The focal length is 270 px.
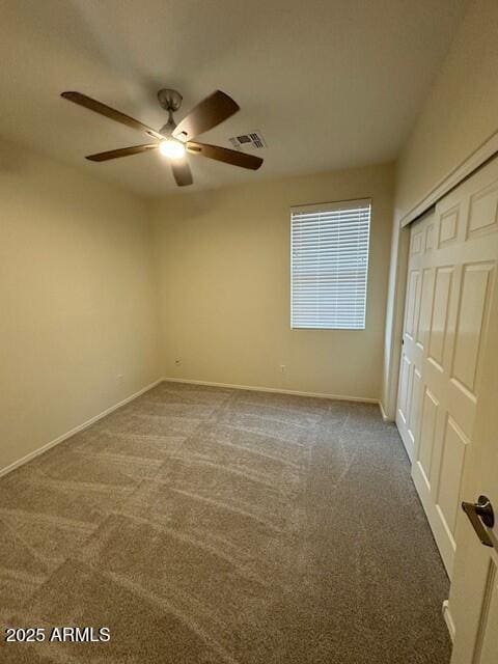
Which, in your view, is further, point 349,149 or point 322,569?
point 349,149

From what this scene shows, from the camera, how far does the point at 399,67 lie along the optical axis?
1587mm

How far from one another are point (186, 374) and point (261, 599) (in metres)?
3.16

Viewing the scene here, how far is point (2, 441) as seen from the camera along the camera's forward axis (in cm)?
227

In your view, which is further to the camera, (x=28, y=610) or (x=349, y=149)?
(x=349, y=149)

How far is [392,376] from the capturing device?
9.24 ft

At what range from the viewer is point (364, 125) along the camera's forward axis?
2.17 metres

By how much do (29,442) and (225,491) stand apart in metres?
1.89

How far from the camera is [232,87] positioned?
175 cm

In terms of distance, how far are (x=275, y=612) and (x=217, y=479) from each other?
0.97 metres

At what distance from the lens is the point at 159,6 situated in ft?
4.04

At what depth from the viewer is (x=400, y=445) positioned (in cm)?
252

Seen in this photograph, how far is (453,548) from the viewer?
1367mm

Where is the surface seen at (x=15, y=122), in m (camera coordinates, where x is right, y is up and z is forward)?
(-1.75, 1.56, 2.03)

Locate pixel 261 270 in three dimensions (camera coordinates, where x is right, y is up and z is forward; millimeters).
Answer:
(169, 806, 3541)

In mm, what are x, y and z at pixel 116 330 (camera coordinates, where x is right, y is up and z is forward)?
(-1675, 20, 3436)

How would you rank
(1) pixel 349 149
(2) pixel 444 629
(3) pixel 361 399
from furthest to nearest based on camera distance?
(3) pixel 361 399, (1) pixel 349 149, (2) pixel 444 629

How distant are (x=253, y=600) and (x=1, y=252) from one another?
3.00m

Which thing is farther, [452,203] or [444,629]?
[452,203]

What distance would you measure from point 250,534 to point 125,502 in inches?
37.0

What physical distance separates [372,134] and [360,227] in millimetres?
964

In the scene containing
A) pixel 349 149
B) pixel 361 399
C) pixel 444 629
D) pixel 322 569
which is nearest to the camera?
pixel 444 629

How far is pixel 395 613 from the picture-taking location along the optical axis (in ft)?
4.13
